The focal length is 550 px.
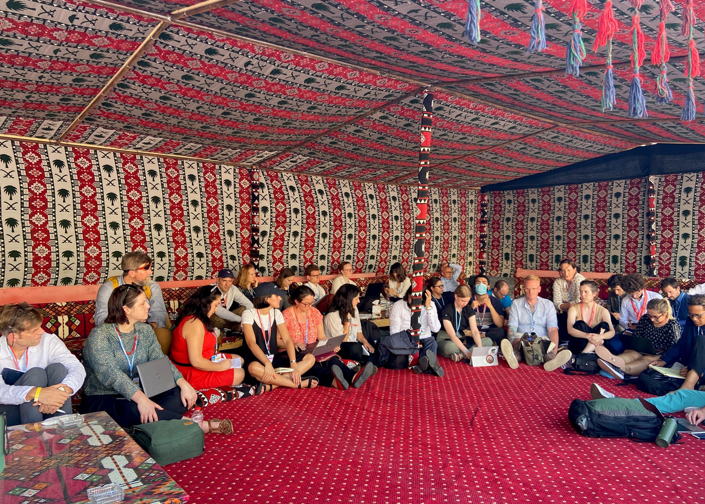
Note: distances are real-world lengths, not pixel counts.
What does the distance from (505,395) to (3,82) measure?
16.4 ft

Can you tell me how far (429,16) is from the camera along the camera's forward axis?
11.5ft

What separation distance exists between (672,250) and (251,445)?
303 inches

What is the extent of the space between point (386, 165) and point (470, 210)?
11.5 ft

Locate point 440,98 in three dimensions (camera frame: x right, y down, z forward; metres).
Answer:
(0.93, -1.62, 5.75)

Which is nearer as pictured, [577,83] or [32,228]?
[577,83]

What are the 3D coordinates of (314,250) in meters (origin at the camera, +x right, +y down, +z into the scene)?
(-0.61, -0.03, 8.84)

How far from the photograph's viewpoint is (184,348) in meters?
4.76

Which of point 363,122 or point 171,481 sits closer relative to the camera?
point 171,481

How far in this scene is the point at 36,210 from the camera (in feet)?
19.5

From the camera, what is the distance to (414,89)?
5480 millimetres

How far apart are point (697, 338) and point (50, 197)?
21.7 ft

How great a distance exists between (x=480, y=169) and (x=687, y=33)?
6.26 metres

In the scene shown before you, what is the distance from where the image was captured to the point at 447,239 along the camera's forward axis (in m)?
10.9

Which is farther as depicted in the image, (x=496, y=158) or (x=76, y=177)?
(x=496, y=158)

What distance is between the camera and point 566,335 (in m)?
7.07

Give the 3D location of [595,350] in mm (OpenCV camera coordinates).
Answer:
(2711, 1105, 6090)

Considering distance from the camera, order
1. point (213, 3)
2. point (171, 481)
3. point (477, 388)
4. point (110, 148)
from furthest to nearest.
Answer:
point (110, 148)
point (477, 388)
point (213, 3)
point (171, 481)

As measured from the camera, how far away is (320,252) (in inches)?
351

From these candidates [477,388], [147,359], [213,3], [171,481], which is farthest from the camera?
[477,388]

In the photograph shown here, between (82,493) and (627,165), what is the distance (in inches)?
368

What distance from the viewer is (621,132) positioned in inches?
292

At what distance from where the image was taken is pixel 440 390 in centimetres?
529
